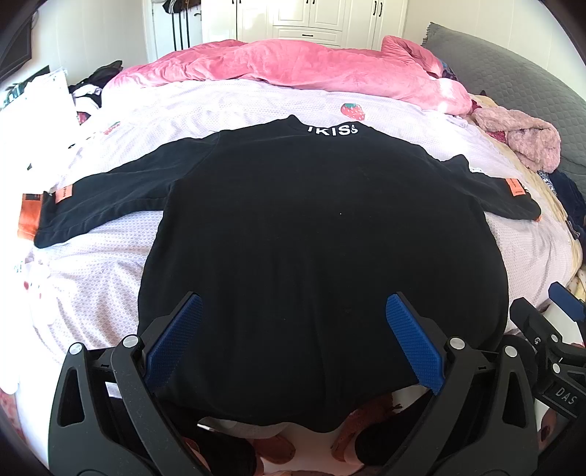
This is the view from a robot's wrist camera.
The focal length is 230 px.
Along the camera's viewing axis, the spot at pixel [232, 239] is 20.8 centimeters out.
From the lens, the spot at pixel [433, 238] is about 22.7 centimeters away.
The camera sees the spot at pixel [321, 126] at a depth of 39.4 centimeters.
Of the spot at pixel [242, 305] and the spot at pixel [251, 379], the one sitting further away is the spot at pixel [242, 305].
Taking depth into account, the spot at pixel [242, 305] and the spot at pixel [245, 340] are 2.9 centimeters apart.
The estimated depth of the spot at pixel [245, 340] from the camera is 15.7 centimeters.
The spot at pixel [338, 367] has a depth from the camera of 15.1 centimeters.
